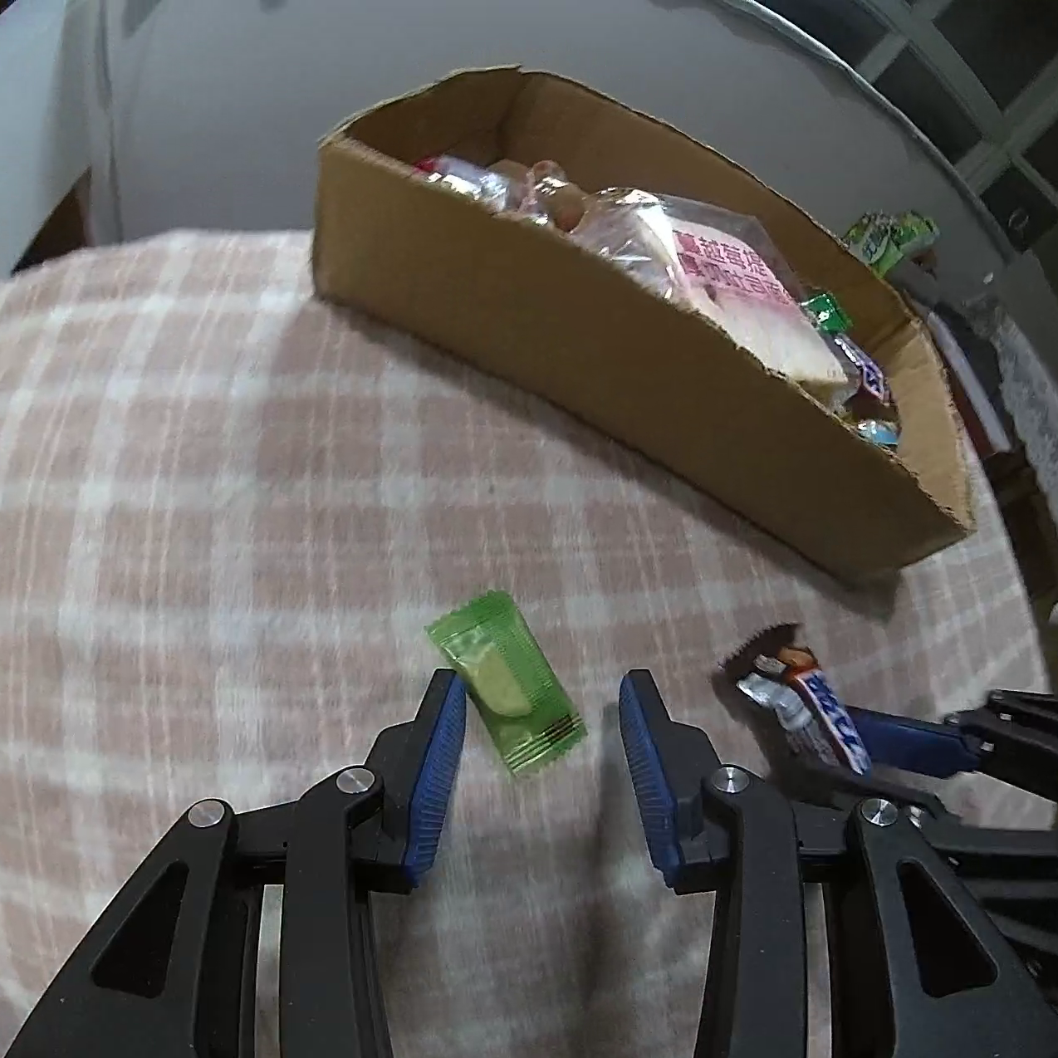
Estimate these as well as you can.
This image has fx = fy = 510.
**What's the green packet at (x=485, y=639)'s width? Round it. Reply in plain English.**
It's about 0.02 m across.

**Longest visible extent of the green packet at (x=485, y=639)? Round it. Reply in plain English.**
About 0.05 m, I think.

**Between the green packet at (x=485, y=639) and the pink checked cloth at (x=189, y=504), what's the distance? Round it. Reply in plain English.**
It's about 0.09 m.

